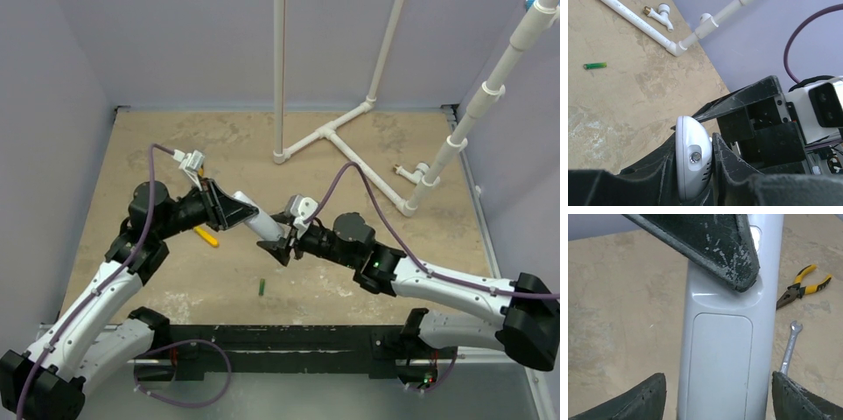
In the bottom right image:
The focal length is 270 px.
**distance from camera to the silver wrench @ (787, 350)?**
0.426 meters or so.

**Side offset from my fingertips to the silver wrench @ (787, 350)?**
Probably 0.109 meters right.

